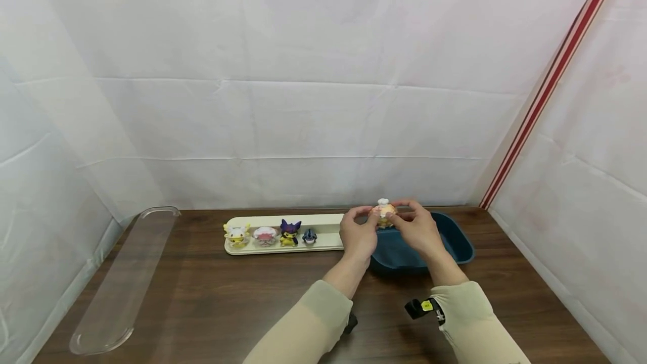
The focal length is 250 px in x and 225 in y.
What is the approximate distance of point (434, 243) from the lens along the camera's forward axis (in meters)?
0.430

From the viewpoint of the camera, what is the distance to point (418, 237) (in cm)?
44.4

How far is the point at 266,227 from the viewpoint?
0.567 metres

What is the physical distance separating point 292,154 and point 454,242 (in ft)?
1.538

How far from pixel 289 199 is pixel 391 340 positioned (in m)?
0.427

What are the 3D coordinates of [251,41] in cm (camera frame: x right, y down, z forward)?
(-13.4, -27.7, 44.3)

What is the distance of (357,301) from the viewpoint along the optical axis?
0.527 meters

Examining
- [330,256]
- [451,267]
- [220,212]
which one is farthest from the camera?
[220,212]

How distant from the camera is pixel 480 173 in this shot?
0.740 m

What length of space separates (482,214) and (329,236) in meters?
0.488

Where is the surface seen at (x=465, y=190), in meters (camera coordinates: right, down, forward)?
(0.422, 0.025, 0.777)

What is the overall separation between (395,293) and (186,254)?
473mm

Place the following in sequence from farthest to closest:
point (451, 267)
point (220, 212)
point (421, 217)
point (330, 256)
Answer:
point (220, 212), point (330, 256), point (421, 217), point (451, 267)

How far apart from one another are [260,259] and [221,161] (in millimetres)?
274

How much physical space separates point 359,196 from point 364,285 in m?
0.266

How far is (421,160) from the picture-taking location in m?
0.686

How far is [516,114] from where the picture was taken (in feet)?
2.085

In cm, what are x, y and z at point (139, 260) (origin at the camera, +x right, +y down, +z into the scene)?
(-39.8, 18.1, 53.4)

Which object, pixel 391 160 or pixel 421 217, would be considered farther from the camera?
pixel 391 160

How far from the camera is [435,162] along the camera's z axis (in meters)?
0.697

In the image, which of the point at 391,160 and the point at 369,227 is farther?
the point at 391,160

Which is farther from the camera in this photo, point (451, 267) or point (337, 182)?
point (337, 182)

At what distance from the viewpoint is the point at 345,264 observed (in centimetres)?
42.3
